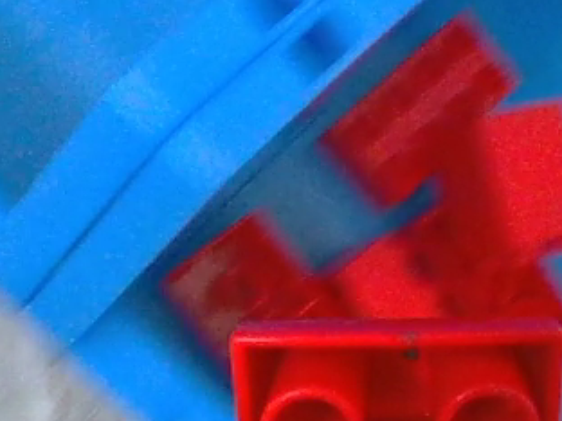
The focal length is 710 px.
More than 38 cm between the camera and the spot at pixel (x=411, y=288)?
no
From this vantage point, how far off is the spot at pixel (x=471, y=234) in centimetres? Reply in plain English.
It's 21.0 cm away.
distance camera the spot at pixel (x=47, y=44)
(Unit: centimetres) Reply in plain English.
Estimated at 22.0 cm.
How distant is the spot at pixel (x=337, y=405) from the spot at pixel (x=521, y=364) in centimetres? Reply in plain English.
Best guess: 1.7 cm.
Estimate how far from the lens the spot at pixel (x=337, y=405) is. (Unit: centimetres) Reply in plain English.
About 6.0 cm.
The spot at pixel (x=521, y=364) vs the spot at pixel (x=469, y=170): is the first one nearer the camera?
yes
